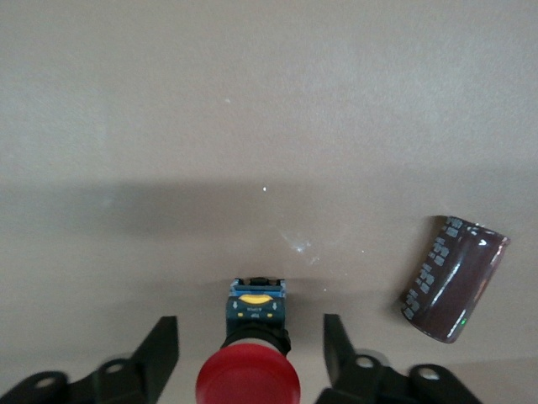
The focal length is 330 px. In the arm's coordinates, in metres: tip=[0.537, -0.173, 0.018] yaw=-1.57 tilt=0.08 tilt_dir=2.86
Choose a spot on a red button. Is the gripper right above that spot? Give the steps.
Red button: at (247, 382)
Spot straight below the gripper: (254, 306)
Offset right in the picture ≈ 0.004 m
Offset up in the picture ≈ 0.012 m (as if seen from straight overhead; perspective puts the point's pixel below the landing spot)
Picture right, in the arm's axes = (cos(yaw), sin(yaw)) = (cos(-1.57), sin(-1.57)) = (0.001, -1.000)
Picture up, in the arm's axes = (-sin(yaw), cos(yaw)) = (1.000, 0.001)
Move = offset right · picture right + offset up · picture up = 0.004 · (0.001, -1.000) + 0.012 · (1.000, 0.001) = (0.012, -0.004) m
New position = tip + move = (0.537, -0.173) + (0.012, -0.004) = (0.549, -0.177) m
Distance to move = √(0.012² + (-0.004)²) = 0.013 m
Lined up (within 0.02 m)? 0.013 < 0.02, so yes
